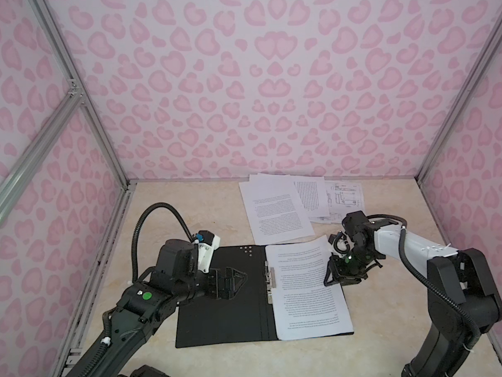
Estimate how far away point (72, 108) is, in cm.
88.3
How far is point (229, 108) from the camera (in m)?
1.03
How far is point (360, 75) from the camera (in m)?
0.95
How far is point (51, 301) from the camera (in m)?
0.86
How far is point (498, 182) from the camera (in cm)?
88.1
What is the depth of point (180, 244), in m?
0.61
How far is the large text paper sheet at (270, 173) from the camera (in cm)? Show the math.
Opposite edges: (250, 173), (289, 173)
True size ≈ 15.8 cm
Size in the image = 289 - 250 = 39 px
Focal length ≈ 310 px
Depth = focal length · true size / size in the image = 310 · 15.8 / 39 = 125.6 cm
